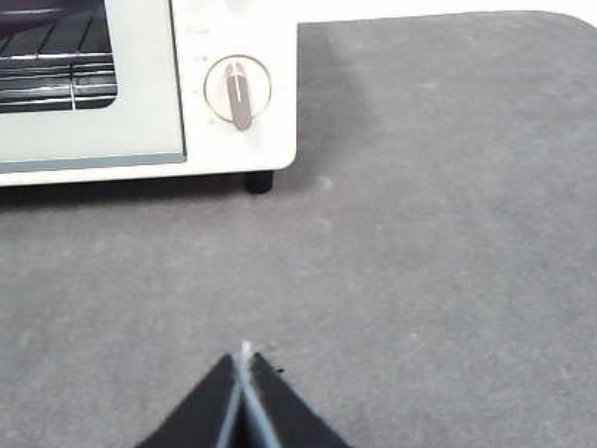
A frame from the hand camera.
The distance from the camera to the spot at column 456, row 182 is forty-four centimetres.
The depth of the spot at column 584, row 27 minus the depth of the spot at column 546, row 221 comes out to thirty-two centimetres.
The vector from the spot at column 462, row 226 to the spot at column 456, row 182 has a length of five centimetres.
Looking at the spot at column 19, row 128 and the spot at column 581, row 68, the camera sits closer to the spot at column 19, row 128.
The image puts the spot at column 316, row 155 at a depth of forty-seven centimetres.
